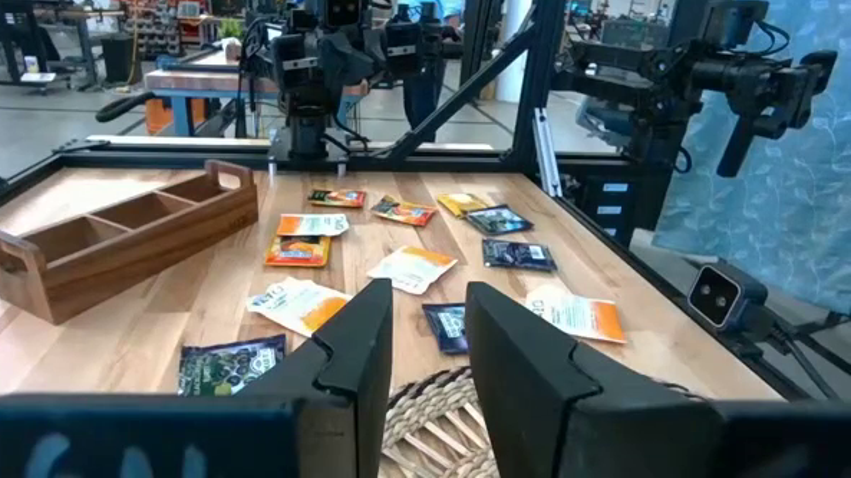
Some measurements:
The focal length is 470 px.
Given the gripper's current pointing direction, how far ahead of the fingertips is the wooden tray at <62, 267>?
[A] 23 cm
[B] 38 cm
A
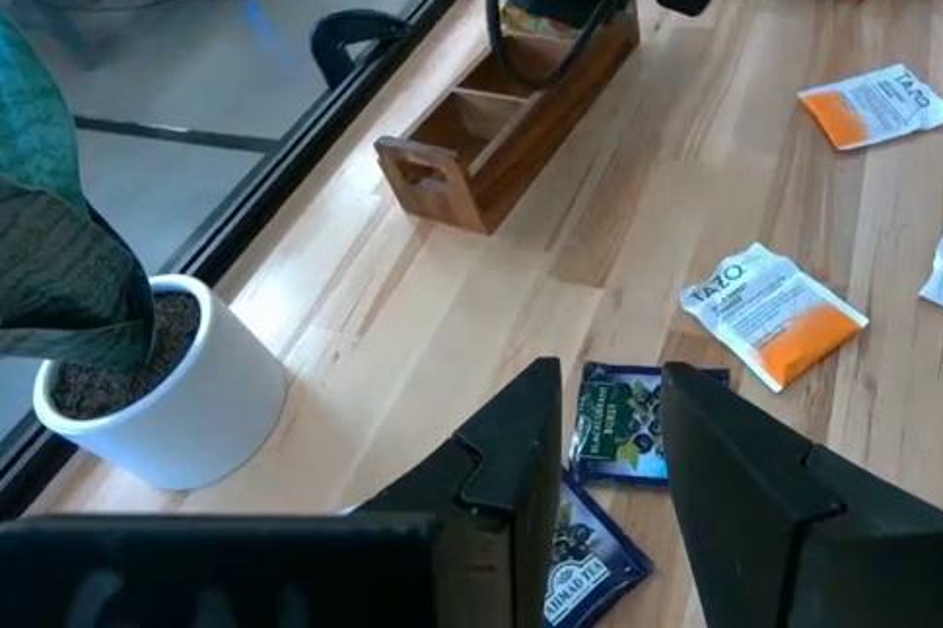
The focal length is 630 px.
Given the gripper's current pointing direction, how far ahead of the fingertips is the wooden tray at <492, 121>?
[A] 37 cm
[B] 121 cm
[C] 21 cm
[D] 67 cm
A
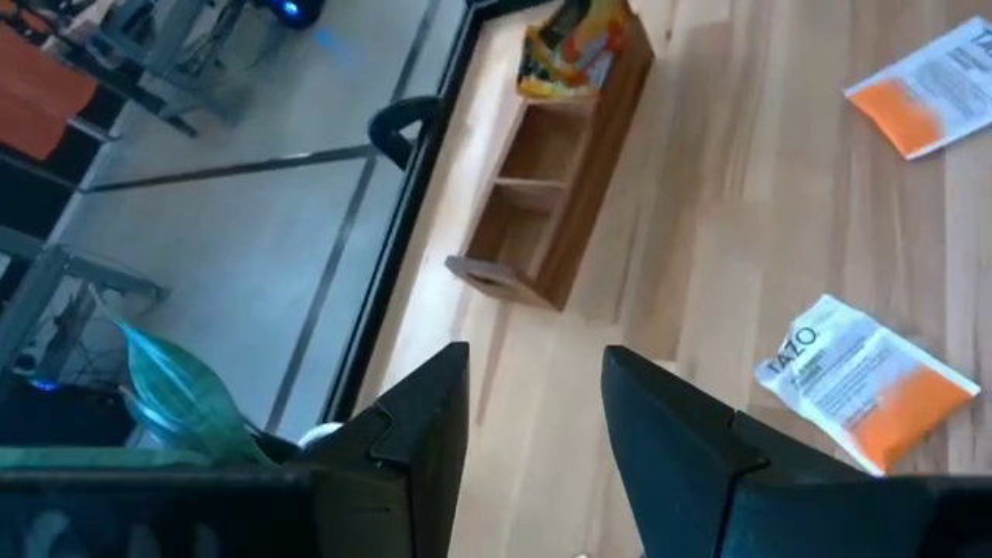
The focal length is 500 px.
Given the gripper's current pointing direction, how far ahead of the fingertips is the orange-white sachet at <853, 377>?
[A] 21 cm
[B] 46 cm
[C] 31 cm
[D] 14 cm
D
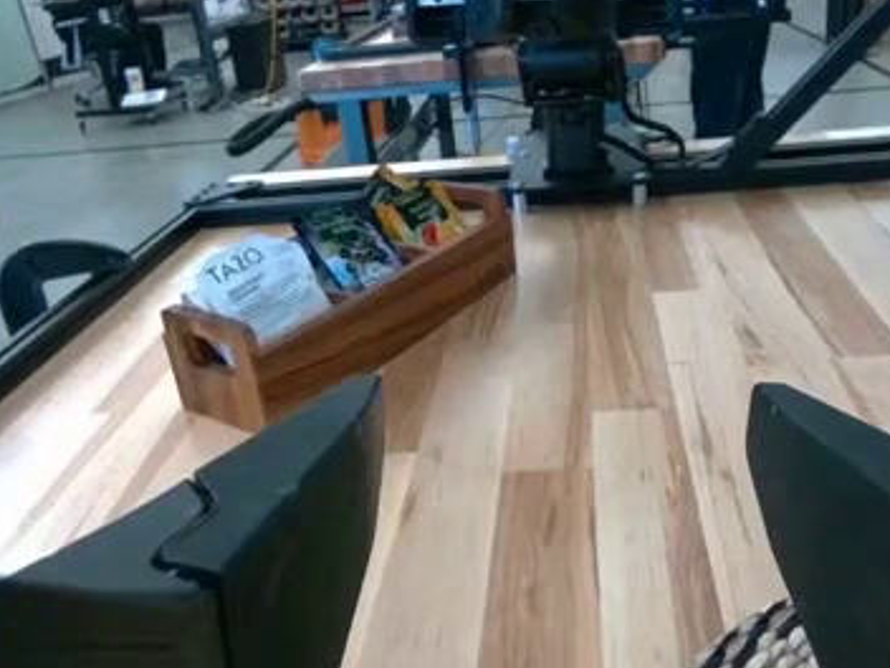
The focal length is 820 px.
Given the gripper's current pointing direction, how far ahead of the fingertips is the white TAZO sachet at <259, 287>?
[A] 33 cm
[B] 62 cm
A
